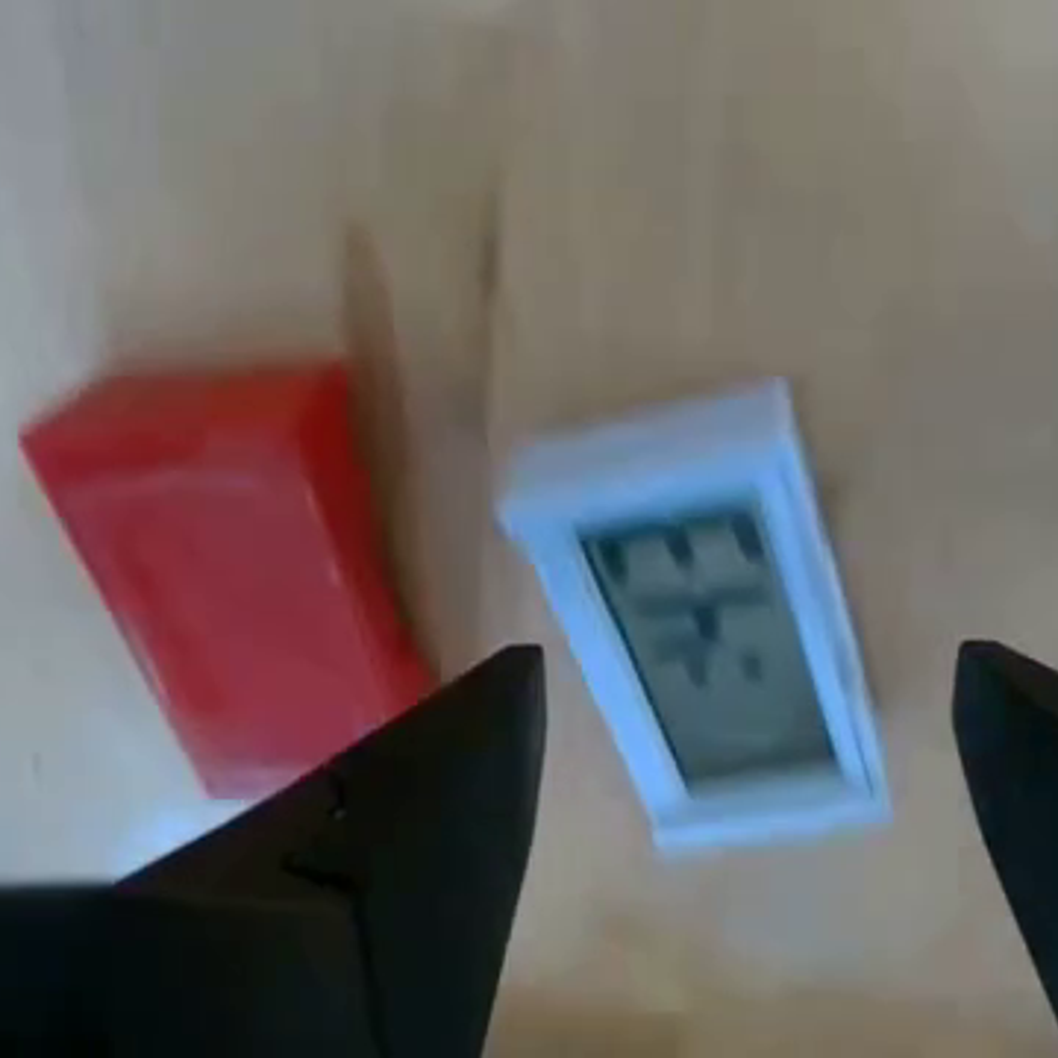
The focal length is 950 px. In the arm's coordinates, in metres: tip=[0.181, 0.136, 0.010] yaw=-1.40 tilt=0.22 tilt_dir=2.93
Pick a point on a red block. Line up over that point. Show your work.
Red block: at (221, 574)
Going straight down, the gripper lands at: (765, 618)
Gap right in the picture ≈ -0.066 m
Gap up in the picture ≈ 0.007 m
Picture right, in the arm's axes = (cos(yaw), sin(yaw)) = (cos(-1.40), sin(-1.40)) = (0.170, -0.985)
Picture up, in the arm's axes = (-sin(yaw), cos(yaw)) = (0.985, 0.170)
Move = gap right × picture right + gap up × picture up = -0.066 × (0.170, -0.985) + 0.007 × (0.985, 0.170) = (-0.004, 0.066) m
Goal = tip + move = (0.181, 0.136) + (-0.004, 0.066) = (0.177, 0.202) m
Distance to move = √((-0.004)² + 0.066²) = 0.066 m
Lined up already (within 0.02 m)? 0.066 ≥ 0.02, so no
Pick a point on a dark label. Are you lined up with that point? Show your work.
Dark label: at (706, 648)
Going straight down, the gripper lands at: (765, 618)
Gap right in the picture ≈ -0.007 m
Gap up in the picture ≈ -0.005 m
Picture right, in the arm's axes = (cos(yaw), sin(yaw)) = (cos(-1.40), sin(-1.40)) = (0.170, -0.985)
Picture up, in the arm's axes = (-sin(yaw), cos(yaw)) = (0.985, 0.170)
Move = gap right × picture right + gap up × picture up = -0.007 × (0.170, -0.985) + (-0.005) × (0.985, 0.170) = (-0.006, 0.006) m
Goal = tip + move = (0.181, 0.136) + (-0.006, 0.006) = (0.175, 0.142) m
Distance to move = √((-0.006)² + 0.006²) = 0.008 m
Lined up (within 0.02 m)? 0.008 < 0.02, so yes
